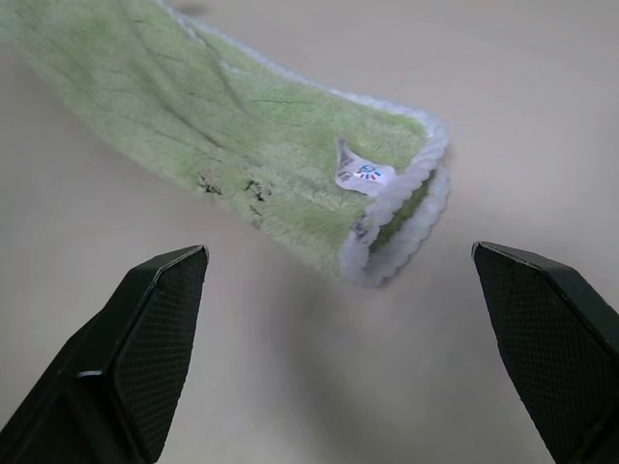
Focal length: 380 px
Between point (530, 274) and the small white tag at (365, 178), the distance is 3.8 inches.
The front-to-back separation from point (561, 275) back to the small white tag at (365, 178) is 3.7 inches.
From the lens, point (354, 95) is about 7.9 inches away.
